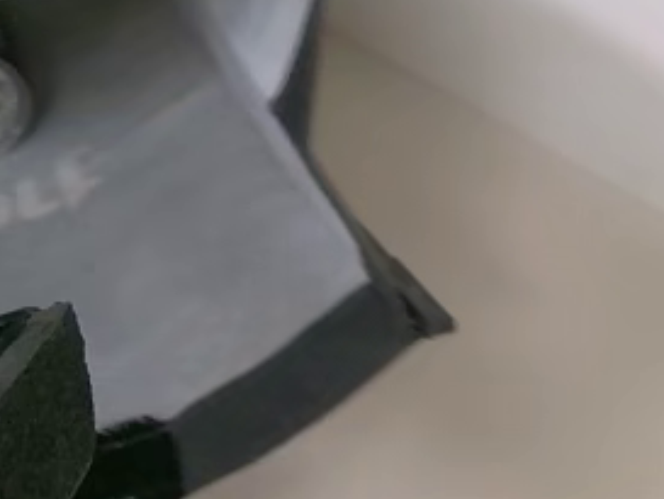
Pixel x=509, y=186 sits 49.1 cm from the camera.
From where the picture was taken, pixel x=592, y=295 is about 45.3 cm away.
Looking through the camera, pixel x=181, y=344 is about 28.9 cm away.
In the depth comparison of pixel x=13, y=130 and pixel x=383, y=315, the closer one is pixel x=383, y=315.
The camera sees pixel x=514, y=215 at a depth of 48.0 cm.
